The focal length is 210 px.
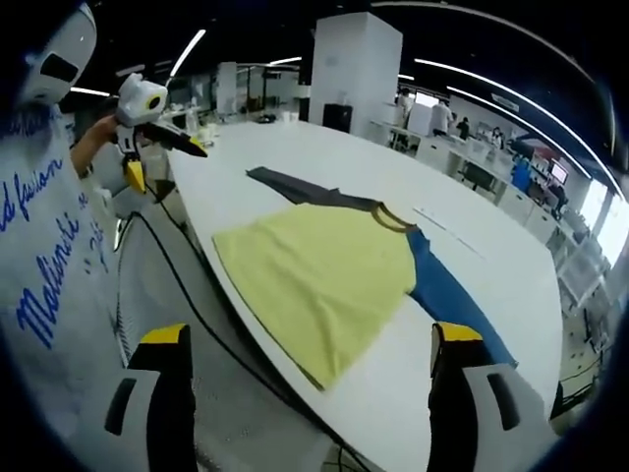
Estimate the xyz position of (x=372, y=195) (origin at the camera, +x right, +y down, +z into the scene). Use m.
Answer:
(0.200, -0.134, 0.638)

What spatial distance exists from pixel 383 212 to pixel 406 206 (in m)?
0.120

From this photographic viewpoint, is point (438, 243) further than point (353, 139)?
No

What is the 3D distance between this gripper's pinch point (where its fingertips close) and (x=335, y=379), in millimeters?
166

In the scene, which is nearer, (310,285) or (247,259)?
(310,285)

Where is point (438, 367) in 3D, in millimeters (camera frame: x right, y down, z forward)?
(56, 57, 65)

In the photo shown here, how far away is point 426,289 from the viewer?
35.5 cm

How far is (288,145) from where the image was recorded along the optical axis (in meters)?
0.995

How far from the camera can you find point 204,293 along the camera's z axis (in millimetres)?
330

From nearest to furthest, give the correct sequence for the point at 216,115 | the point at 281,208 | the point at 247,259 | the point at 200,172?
the point at 247,259 → the point at 281,208 → the point at 200,172 → the point at 216,115

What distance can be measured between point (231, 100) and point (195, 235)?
6.094 metres

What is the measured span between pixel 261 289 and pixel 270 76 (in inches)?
254.68

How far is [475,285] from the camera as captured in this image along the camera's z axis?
14.34 inches

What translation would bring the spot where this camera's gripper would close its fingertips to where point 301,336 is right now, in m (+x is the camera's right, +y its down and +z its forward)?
(-0.025, 0.089, 0.149)

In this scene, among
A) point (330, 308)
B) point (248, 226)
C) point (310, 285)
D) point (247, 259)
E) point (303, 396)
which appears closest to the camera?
point (303, 396)

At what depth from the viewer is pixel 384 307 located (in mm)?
319

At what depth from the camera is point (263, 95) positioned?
4.936 meters

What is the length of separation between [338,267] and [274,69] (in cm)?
649.2

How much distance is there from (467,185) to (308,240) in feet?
10.665

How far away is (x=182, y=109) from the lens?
4.057 m

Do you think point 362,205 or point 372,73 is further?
point 372,73

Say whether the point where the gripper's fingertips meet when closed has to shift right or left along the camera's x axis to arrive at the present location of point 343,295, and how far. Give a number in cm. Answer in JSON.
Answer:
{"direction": "right", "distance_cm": 4.4}

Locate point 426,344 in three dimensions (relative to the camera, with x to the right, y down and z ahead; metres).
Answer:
(0.188, 0.175, 0.268)

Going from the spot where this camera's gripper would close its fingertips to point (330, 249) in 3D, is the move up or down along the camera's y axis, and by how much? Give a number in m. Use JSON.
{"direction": "up", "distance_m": 0.030}

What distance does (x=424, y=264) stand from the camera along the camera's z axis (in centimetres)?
40.8

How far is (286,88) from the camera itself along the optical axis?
493.3 cm

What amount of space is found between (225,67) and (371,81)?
14.723ft
